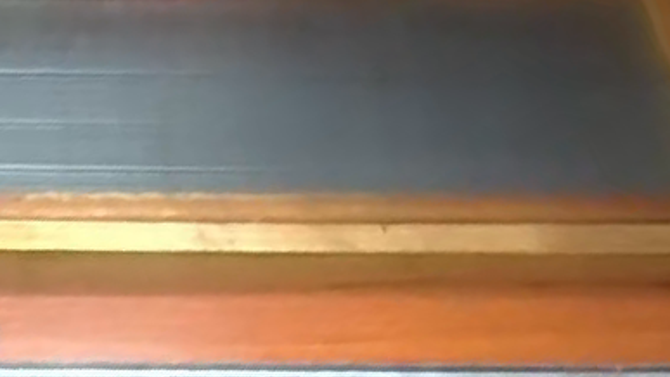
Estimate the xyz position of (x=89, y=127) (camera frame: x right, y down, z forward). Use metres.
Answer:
(-0.103, -0.026, 0.434)

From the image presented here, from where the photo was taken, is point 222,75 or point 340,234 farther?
point 222,75

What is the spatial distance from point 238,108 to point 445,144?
8.9 centimetres

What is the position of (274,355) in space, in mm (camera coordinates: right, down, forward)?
(-23, 62, 395)

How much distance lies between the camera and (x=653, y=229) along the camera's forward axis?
42.4 centimetres

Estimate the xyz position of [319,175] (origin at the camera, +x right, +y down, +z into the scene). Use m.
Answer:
(-0.007, -0.006, 0.438)

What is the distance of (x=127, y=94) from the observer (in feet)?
1.465

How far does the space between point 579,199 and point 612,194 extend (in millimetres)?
16

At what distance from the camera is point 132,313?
0.392m

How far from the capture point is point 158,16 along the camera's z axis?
475mm

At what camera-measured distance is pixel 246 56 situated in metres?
0.473

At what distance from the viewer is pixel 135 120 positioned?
44.0 centimetres

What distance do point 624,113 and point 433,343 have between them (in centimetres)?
14.8

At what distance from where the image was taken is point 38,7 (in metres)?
0.468

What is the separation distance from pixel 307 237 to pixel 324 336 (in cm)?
4.0

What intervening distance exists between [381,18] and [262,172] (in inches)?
4.57

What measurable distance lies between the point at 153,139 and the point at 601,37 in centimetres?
21.7

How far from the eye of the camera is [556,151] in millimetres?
461

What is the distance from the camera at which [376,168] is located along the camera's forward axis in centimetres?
44.4
